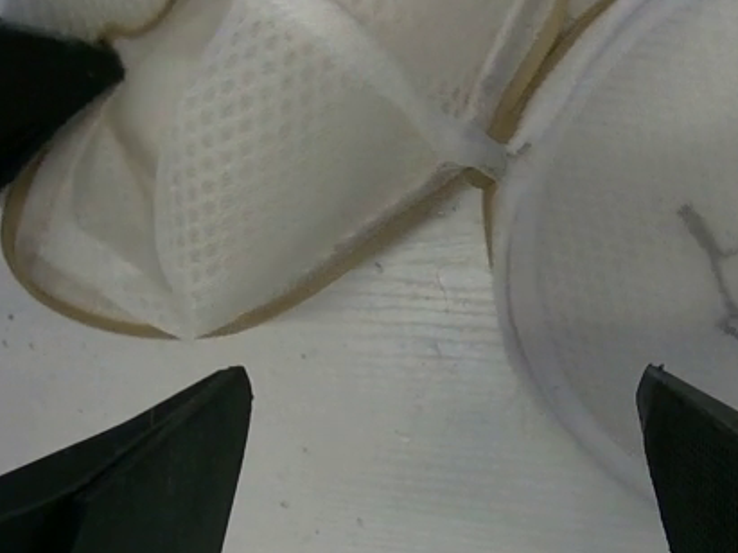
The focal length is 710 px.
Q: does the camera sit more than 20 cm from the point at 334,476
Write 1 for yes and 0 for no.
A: 1
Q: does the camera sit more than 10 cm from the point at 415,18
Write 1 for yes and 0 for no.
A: 1
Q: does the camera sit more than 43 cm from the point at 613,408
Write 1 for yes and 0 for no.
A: 0
